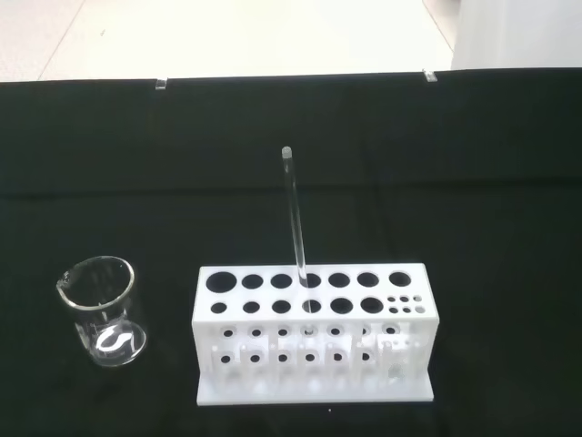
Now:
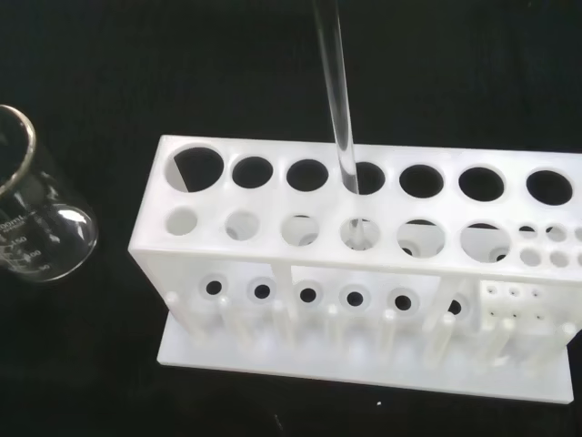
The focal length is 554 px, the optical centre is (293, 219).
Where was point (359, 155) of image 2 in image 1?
[307, 270]
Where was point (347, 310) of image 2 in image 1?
[306, 363]
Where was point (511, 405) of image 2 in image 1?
[402, 404]
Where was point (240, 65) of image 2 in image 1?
[226, 234]
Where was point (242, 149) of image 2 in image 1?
[245, 271]
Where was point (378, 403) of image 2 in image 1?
[329, 410]
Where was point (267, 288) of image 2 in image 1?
[258, 356]
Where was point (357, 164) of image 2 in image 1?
[307, 274]
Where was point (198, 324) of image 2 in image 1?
[223, 373]
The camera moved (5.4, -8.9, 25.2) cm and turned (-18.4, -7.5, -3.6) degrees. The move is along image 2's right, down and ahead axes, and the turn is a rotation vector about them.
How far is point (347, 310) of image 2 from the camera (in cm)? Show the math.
Same point in image 1: (306, 363)
Lens distortion: small
With the camera's turn undone = (306, 363) rotated by (18.4, 7.5, 3.6) degrees = (375, 185)
Parallax in y = 185 - 310 = -125 px
Pixels from centre = 185 - 219 = -34 px
Depth = (focal length * move down - pixels from centre * move ahead) / parallax = (554 * (-8.9) - (-34) * 25.2) / (-125) = (-4930.6 - (-856.8)) / (-125) = -4073.8 / (-125) = 32.6 cm
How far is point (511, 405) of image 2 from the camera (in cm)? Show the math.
Same point in image 1: (402, 404)
Lens distortion: small
With the camera's turn undone = (402, 404) rotated by (18.4, 7.5, 3.6) degrees = (466, 231)
Parallax in y = 231 - 405 = -174 px
Pixels from centre = 231 - 219 = 12 px
Depth = (focal length * move down - pixels from centre * move ahead) / parallax = (554 * (-8.9) - 12 * 25.2) / (-174) = (-4930.6 - 302.4) / (-174) = -5233 / (-174) = 30.1 cm
